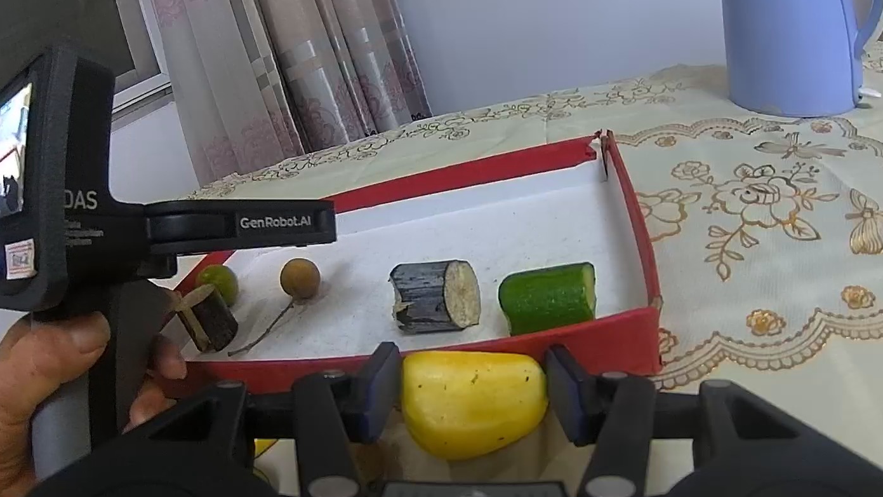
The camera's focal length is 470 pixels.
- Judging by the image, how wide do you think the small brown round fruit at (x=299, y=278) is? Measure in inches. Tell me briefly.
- 1.2in, roughly.
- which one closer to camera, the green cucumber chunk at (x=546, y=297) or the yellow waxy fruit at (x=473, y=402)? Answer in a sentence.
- It's the yellow waxy fruit.
